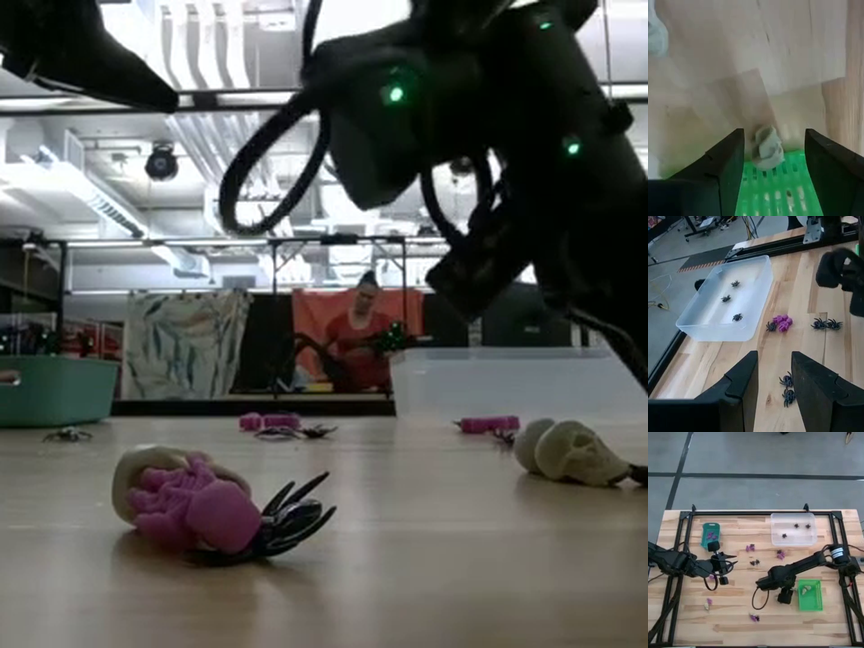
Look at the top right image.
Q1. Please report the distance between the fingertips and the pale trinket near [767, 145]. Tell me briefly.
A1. roughly 2 cm

